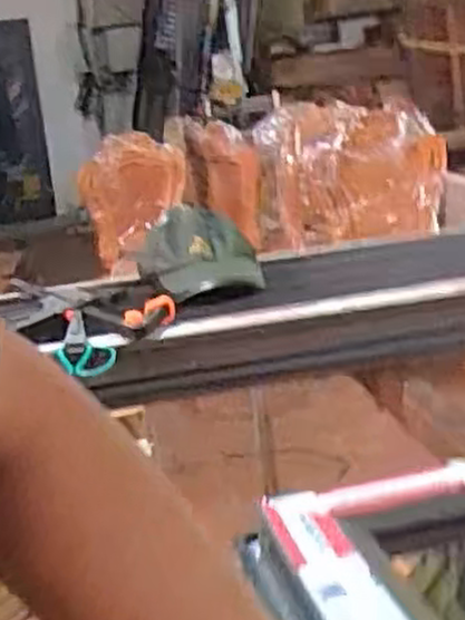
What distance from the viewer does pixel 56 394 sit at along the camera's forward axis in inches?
14.94

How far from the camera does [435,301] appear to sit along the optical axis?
44.88 inches

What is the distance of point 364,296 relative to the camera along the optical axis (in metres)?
1.146

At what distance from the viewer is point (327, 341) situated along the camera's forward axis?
110.5 cm

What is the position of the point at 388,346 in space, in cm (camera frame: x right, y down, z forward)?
(20.0, 4.6, 112.4)

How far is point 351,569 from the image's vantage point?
62.2cm

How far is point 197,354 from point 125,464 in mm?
722

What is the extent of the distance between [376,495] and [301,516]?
2.95 inches

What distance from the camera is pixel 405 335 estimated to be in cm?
112.4

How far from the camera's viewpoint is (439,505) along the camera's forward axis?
2.371ft

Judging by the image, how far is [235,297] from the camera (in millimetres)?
1202

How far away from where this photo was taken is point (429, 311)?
3.739 feet

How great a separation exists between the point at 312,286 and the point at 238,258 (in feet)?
0.389

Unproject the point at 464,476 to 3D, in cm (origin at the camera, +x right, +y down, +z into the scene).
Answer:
(19.3, 13.9, 74.2)

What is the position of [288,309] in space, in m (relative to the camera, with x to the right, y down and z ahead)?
(0.073, -0.001, 1.141)
